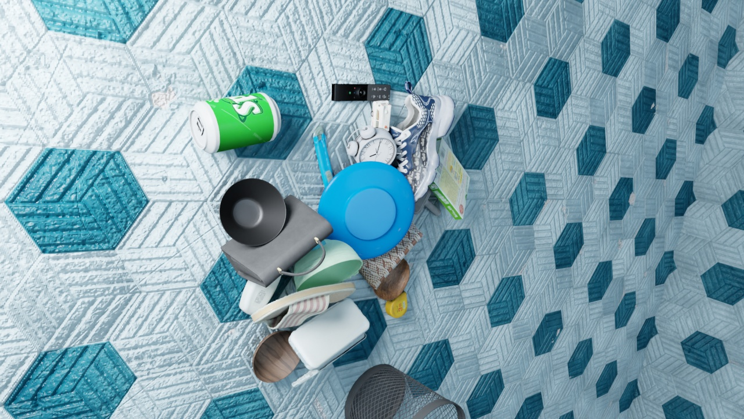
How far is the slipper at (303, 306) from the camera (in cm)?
111.5
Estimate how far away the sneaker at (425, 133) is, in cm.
120.7
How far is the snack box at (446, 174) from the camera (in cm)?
131.8
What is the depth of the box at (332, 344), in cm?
119.0
